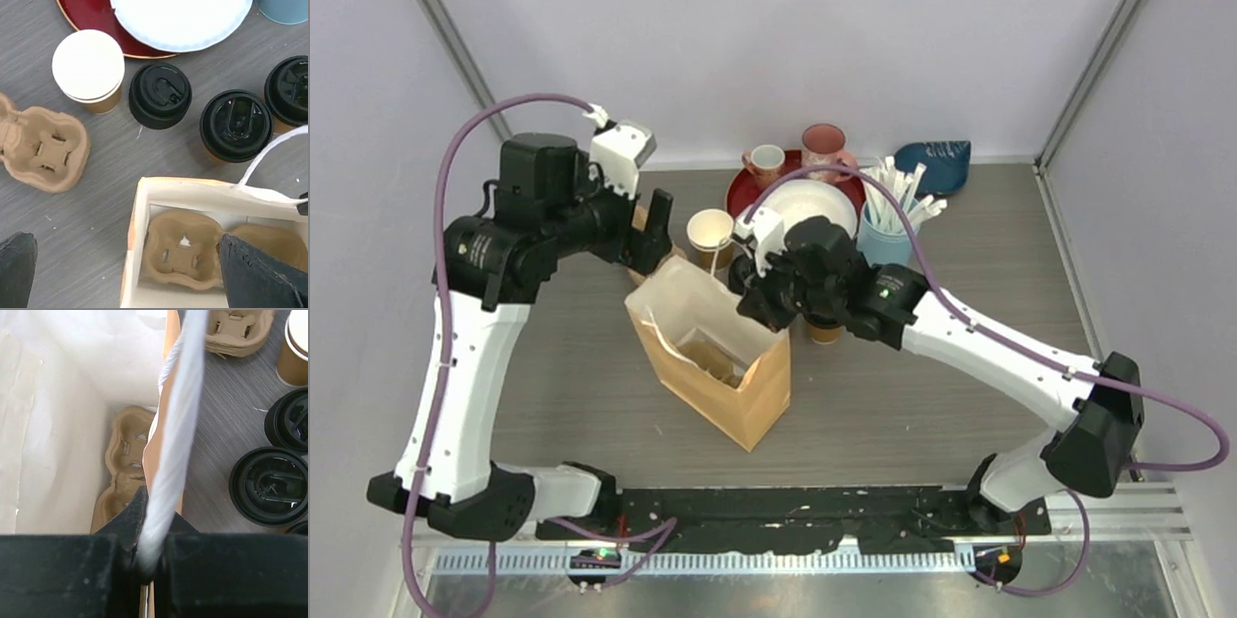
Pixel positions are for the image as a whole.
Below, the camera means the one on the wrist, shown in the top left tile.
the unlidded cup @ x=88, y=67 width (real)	9.0 cm.
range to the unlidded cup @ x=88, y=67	42.5 cm.
